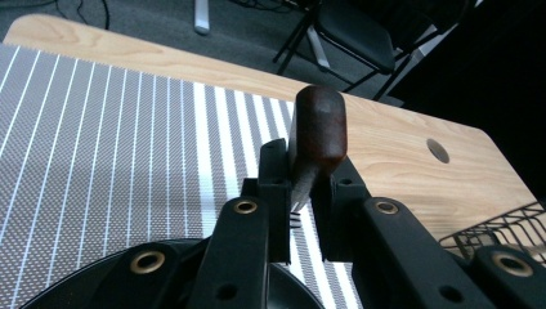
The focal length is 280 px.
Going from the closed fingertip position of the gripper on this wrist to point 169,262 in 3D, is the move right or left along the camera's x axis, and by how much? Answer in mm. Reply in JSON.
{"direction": "left", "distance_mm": 32}

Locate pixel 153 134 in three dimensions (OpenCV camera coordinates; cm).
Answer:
(-9.9, -1.6, 23.4)

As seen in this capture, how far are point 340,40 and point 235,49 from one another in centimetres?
58.5

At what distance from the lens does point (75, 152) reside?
198mm

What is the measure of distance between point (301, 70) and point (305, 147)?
1541 millimetres

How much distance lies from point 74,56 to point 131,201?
147mm

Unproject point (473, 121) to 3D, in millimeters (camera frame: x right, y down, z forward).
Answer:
(962, -155, 1320)

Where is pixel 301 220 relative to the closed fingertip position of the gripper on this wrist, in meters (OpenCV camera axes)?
(0.017, 0.054, 0.140)

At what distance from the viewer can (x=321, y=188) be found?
0.285ft

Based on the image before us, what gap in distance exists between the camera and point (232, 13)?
1.573 metres

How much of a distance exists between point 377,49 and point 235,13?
35.34 inches

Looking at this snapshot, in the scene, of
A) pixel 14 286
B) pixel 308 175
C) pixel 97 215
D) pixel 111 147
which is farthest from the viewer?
pixel 111 147

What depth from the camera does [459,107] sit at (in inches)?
53.47

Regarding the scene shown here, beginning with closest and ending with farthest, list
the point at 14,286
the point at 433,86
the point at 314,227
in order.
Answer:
1. the point at 14,286
2. the point at 314,227
3. the point at 433,86

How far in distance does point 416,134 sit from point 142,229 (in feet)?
1.398

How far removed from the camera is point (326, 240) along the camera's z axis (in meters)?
0.083

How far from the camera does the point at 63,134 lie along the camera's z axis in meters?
0.201

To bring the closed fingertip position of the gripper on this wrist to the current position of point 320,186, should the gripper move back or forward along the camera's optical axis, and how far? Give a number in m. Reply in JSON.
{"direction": "back", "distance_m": 0.025}

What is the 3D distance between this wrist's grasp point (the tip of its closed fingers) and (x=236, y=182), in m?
0.140

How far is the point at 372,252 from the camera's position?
65mm

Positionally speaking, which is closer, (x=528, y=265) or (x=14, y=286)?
(x=528, y=265)

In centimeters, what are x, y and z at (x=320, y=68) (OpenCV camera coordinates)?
(27.7, -48.9, 159.7)

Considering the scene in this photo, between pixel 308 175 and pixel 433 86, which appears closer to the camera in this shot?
pixel 308 175

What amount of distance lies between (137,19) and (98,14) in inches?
5.61

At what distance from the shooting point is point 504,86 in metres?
1.189

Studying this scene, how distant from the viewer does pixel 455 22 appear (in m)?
0.875

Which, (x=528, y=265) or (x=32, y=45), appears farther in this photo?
(x=32, y=45)
